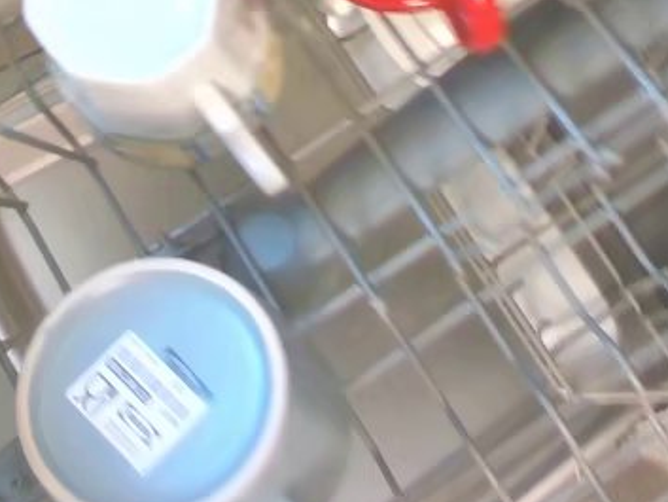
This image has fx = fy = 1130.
[request] Tell me how far it is between the grey mug at (159, 404) and the white mug at (140, 17). Answer in mm. Roughly is fine.
[reply] 113 mm.
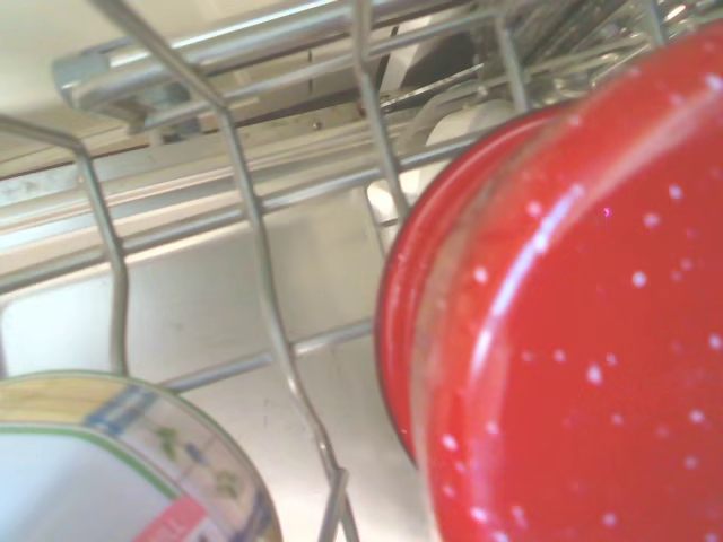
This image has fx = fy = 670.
[request] Tell me how far it is between pixel (453, 108) and pixel (261, 248). Answer in mm. Roughly is fine.
[reply] 312 mm.
